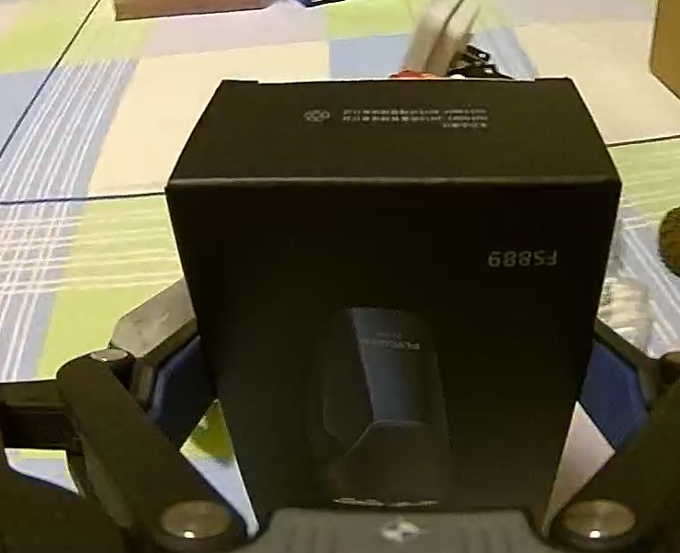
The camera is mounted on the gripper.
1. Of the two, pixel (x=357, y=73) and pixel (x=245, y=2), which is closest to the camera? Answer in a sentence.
Comparing pixel (x=357, y=73) with pixel (x=245, y=2), the nearer to the camera is pixel (x=357, y=73).
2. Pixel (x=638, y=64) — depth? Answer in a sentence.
Seen from the camera, pixel (x=638, y=64) lies at a depth of 18.1 in.
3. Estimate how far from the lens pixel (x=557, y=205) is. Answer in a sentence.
Seen from the camera, pixel (x=557, y=205) lies at a depth of 3.6 in.
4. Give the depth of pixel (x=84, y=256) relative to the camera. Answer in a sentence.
The depth of pixel (x=84, y=256) is 13.2 in.
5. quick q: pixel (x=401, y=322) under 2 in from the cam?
no
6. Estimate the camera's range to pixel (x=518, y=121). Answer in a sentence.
The image puts pixel (x=518, y=121) at a depth of 4.0 in.
